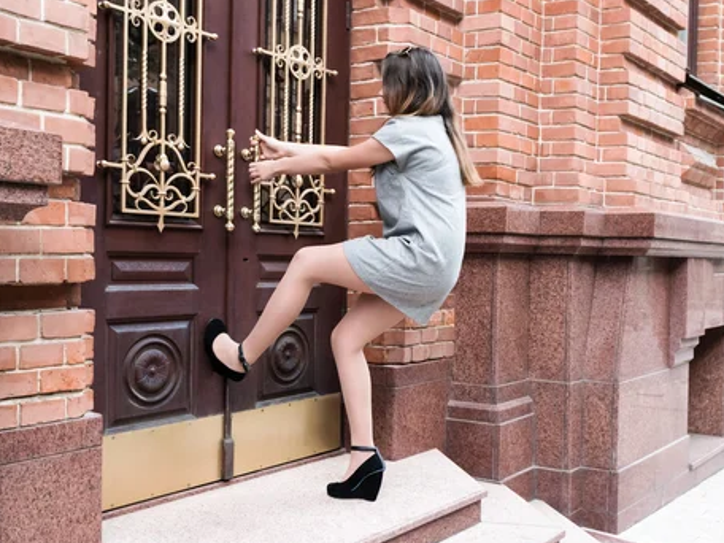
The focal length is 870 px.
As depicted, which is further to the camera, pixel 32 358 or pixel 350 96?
pixel 350 96

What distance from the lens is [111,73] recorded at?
10.9 feet

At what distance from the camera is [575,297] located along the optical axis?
4.84 metres

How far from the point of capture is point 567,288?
4.81 metres

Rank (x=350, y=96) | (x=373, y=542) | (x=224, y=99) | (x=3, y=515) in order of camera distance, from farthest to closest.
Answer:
(x=350, y=96), (x=224, y=99), (x=373, y=542), (x=3, y=515)

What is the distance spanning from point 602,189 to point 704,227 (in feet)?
2.25

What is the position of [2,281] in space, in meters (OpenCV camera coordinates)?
(-1.09, 0.03, 2.66)

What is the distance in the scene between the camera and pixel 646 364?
5.17m

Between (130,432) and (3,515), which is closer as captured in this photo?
(3,515)

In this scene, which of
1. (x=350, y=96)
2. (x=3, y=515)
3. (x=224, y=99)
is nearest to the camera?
(x=3, y=515)

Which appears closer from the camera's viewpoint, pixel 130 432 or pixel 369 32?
pixel 130 432

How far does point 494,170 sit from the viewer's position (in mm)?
4813

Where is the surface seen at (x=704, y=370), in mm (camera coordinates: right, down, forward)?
(2721, 790, 6792)

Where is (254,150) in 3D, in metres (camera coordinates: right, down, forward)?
(-0.48, -0.54, 3.87)

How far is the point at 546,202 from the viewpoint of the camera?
5.16m

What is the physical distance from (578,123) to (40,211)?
11.1ft

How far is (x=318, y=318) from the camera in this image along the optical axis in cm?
439

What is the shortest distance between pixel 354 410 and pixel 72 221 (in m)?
1.38

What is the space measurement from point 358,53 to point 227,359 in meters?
1.81

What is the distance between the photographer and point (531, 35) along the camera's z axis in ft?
16.8

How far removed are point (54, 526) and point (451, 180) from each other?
187cm

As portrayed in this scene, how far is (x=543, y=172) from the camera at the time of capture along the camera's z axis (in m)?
5.19

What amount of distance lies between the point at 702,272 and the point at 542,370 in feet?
4.91
